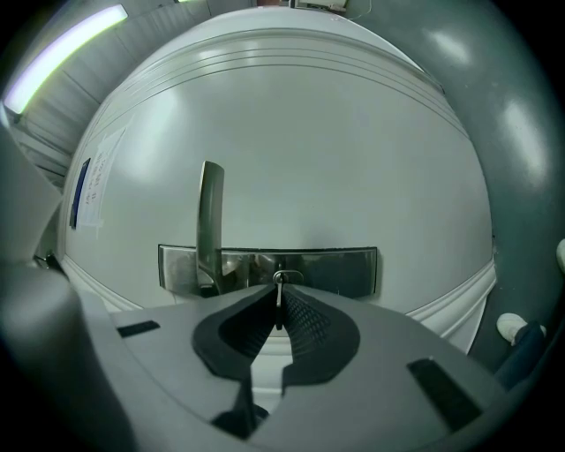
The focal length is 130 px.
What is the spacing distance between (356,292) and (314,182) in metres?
0.165

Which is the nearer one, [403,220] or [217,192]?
[217,192]

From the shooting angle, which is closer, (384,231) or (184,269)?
(184,269)

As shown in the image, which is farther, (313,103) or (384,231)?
(313,103)

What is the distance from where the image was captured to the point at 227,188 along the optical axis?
0.181 meters

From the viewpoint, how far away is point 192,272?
6.11 inches

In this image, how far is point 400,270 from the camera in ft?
0.558

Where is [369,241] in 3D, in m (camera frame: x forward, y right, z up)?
(0.174, 0.126, -0.025)

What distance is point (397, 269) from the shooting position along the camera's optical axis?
6.71 inches

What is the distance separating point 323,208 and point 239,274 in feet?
0.459

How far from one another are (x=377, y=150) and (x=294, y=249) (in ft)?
0.738

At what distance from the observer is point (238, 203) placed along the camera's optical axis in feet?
0.586

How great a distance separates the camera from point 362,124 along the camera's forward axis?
0.644ft

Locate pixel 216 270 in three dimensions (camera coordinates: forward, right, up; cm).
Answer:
(11.4, -6.2, -4.3)

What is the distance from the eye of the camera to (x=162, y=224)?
17.5 cm

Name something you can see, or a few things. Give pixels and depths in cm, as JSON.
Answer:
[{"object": "door", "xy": [291, 133], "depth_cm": 19.0}, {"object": "keyhole", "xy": [280, 280], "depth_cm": 15.5}, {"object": "handle", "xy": [209, 222], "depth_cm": 11.2}, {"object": "lock plate", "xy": [328, 273], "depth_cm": 15.7}]

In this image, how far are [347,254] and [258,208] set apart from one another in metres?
0.133

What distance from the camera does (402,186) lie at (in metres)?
0.183
